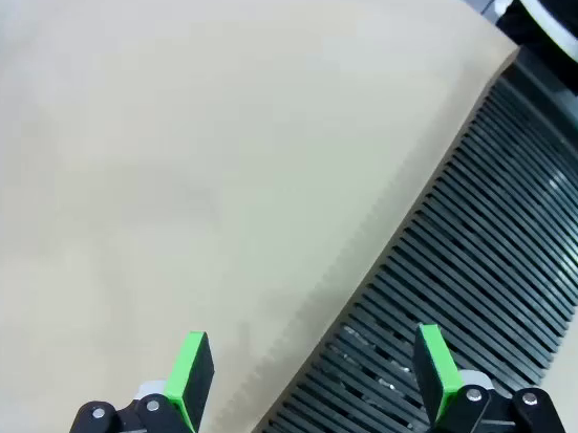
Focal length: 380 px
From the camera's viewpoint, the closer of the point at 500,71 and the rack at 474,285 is the rack at 474,285.
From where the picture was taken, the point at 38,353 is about 22 centimetres away.
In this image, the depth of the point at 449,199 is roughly 26 centimetres.
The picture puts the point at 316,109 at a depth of 28 centimetres.
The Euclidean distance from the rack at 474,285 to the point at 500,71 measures 19 centimetres.
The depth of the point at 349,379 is 22 centimetres.
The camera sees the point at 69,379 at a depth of 22 centimetres.
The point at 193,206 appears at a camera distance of 25 centimetres.
